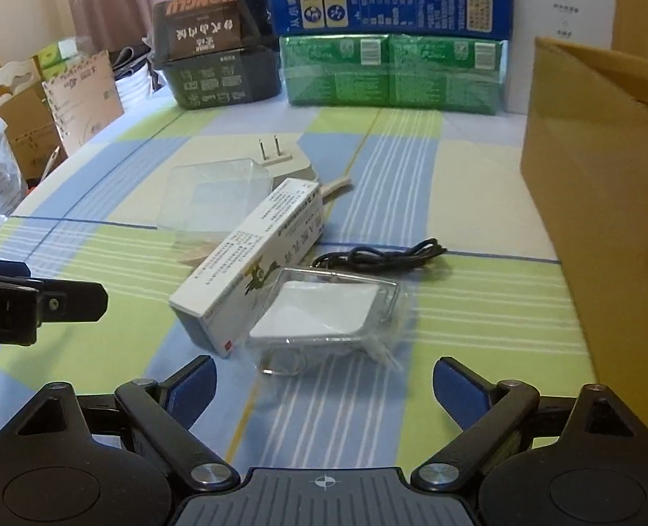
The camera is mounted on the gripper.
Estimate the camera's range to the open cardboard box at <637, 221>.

From where the picture was taken, the open cardboard box at <637, 221> is about 12.8 cm away.

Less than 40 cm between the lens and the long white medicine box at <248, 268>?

Yes

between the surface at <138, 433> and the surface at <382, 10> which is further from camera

Comparing the surface at <382, 10> and the surface at <138, 433>, the more distant object is the surface at <382, 10>.

